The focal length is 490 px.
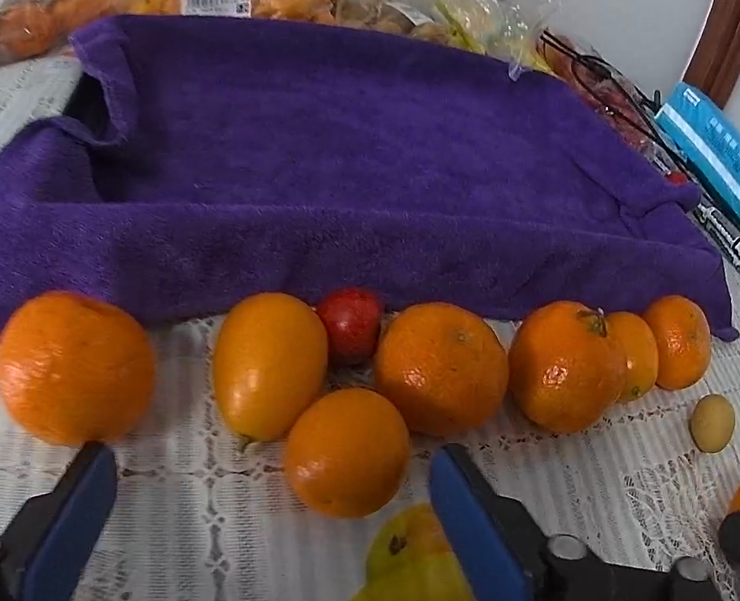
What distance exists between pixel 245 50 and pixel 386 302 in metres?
0.20

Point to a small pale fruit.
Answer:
(712, 422)

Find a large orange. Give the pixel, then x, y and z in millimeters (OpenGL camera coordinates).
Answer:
(75,377), at (-67, -18, -96)

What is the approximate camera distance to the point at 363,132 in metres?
0.26

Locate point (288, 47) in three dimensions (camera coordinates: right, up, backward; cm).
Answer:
(-4.6, 16.3, -27.9)

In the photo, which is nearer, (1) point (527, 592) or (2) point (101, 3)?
(1) point (527, 592)

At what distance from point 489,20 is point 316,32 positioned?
0.14 metres

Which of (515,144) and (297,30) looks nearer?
(297,30)

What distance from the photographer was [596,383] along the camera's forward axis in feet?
0.47

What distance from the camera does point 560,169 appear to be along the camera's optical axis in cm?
29.5

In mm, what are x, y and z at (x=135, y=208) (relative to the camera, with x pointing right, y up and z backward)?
(-66, 27, -125)

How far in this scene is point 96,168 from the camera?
15.7cm

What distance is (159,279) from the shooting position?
0.14 m

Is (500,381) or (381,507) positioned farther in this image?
(500,381)

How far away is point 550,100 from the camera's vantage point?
1.107 feet

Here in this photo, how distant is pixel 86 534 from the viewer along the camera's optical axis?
0.253 feet

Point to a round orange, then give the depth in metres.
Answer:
[347,464], 0.111 metres

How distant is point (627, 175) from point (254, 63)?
24.9 cm

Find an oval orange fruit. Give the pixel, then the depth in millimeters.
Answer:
(271, 363), 120 millimeters

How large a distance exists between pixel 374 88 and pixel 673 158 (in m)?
0.28

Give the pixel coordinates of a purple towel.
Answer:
[322,184]

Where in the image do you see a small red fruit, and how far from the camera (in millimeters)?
(349, 324), 147 millimeters

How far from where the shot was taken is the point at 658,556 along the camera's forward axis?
0.455 ft
